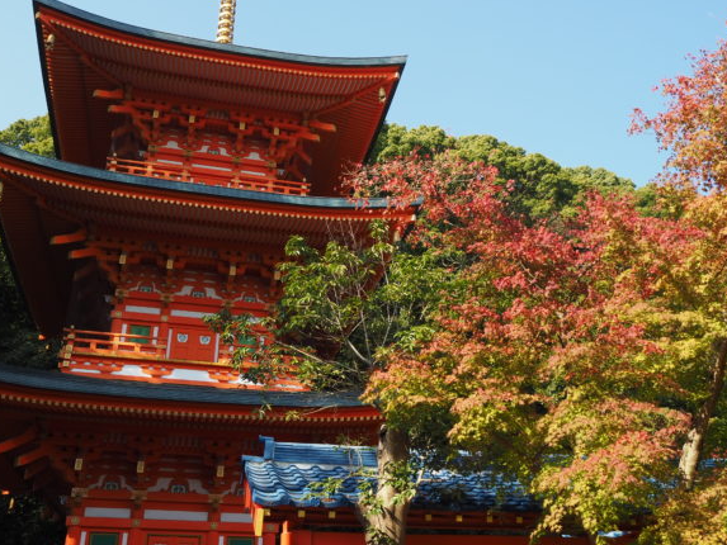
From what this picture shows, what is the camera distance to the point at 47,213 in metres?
14.6

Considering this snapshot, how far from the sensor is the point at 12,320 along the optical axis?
87.8 feet

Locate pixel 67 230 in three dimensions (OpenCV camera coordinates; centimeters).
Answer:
(-635, -91, 1501)

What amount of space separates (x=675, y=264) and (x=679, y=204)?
0.83m

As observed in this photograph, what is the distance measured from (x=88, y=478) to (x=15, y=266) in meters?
7.09

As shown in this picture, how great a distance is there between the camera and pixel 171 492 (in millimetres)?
12460

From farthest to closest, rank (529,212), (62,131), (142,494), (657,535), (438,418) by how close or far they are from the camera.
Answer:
(529,212) > (62,131) > (142,494) > (438,418) > (657,535)

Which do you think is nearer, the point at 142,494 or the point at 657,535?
the point at 657,535

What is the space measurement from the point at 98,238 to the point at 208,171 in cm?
318

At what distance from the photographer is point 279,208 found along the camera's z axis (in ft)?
46.3

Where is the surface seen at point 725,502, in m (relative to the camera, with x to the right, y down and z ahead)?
(3.47, 2.21, 6.64)

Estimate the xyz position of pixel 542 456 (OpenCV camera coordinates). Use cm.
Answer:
(211, 218, 819)

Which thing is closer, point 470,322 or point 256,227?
point 470,322

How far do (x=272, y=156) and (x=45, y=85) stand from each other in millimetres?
5812

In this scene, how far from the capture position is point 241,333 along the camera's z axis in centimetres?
1107

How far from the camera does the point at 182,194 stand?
1385cm

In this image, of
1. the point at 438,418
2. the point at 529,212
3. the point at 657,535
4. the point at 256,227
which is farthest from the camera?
the point at 529,212

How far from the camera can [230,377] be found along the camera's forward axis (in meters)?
13.5

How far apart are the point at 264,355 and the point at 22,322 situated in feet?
67.1

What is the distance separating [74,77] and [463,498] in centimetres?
1403

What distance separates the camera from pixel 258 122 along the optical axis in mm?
17165

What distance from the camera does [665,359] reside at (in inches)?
299
